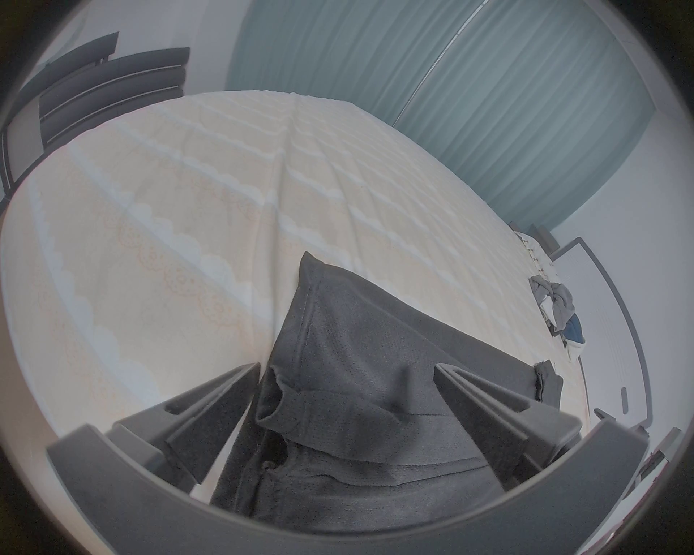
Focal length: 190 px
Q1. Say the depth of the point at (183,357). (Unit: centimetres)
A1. 7

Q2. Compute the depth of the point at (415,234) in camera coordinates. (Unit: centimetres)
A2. 24

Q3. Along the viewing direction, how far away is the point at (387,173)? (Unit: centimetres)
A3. 32

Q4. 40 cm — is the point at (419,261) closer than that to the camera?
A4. yep

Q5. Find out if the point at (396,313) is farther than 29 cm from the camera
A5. nope

